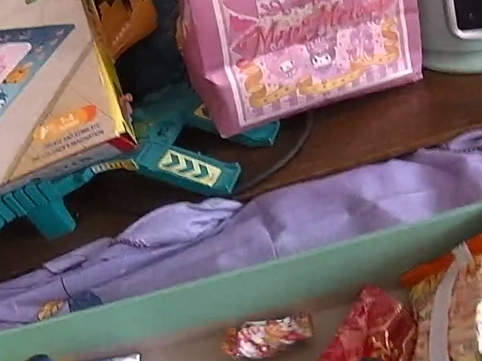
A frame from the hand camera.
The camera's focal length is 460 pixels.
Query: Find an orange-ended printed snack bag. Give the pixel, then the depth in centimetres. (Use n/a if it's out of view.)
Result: x=465, y=312, 18.9 centimeters
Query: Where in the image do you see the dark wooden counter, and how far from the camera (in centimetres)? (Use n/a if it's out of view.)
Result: x=372, y=118, 39.4 centimeters
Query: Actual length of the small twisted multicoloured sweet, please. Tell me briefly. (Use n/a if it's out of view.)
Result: close to 5.9 centimeters
